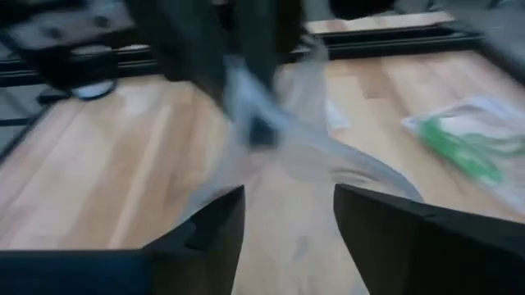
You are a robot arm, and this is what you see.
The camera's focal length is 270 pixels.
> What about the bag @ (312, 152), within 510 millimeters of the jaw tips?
Yes.
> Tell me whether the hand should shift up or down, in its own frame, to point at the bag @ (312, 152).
Down.
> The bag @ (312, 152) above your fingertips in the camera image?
Yes.
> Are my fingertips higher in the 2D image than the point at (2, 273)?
Yes.
